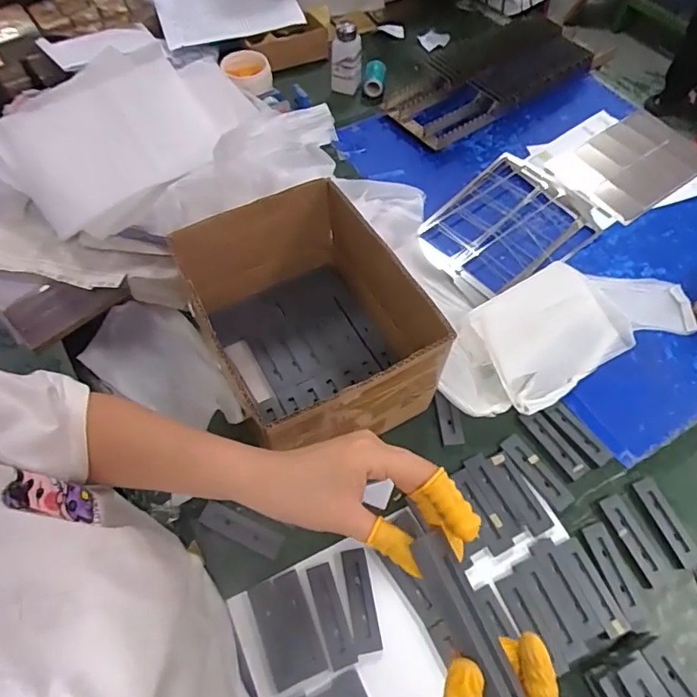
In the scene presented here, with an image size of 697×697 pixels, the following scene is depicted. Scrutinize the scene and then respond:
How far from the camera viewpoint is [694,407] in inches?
27.75

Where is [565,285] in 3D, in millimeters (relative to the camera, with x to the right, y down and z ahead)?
(337, -97, 763)

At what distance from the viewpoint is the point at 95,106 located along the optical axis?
712 millimetres

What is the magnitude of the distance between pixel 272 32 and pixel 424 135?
40.3 cm

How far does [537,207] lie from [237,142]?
20.79 inches

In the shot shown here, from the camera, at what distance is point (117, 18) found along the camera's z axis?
101.1 centimetres

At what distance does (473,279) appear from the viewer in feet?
2.663

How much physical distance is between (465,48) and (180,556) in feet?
3.705

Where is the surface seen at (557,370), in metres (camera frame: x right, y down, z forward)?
(0.303, 0.031, 0.713)

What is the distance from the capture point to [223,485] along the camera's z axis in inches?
13.49

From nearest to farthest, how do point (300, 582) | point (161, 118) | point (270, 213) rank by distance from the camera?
1. point (300, 582)
2. point (270, 213)
3. point (161, 118)

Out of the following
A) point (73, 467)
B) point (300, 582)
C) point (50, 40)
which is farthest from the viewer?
point (50, 40)

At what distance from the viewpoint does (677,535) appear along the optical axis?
2.028 ft

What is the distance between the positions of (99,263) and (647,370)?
31.93 inches

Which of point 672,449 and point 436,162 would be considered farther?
point 436,162

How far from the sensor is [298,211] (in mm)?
668

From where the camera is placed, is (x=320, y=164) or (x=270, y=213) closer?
(x=270, y=213)

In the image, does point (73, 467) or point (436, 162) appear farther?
point (436, 162)

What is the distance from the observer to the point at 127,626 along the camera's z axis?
29.9 centimetres

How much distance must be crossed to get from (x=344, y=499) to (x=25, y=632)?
0.177 m

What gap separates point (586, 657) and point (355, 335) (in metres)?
0.482

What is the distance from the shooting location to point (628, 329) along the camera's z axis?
0.757 m

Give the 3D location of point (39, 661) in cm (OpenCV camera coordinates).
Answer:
(-15.5, 15.6, 24.6)
